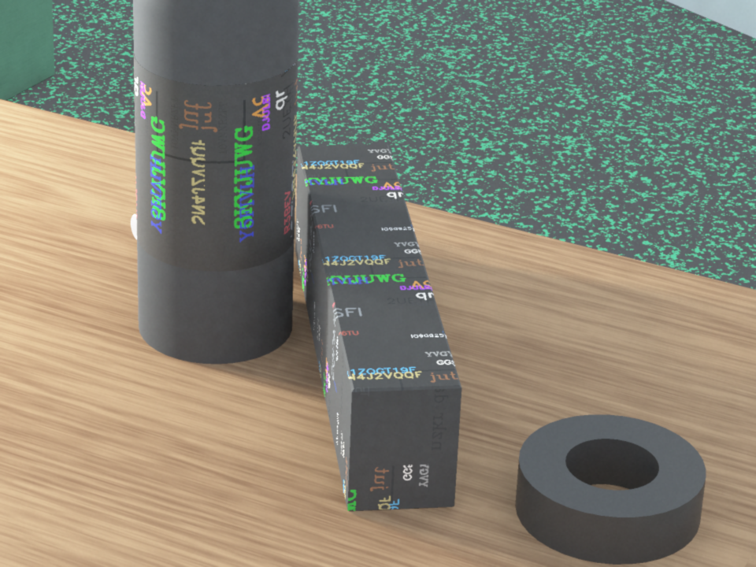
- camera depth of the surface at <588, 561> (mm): 763
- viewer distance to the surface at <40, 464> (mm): 803
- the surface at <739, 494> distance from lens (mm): 802
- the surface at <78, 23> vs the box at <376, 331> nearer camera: box at <376, 331>
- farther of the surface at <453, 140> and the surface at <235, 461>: surface at <453, 140>
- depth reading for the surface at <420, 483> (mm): 781
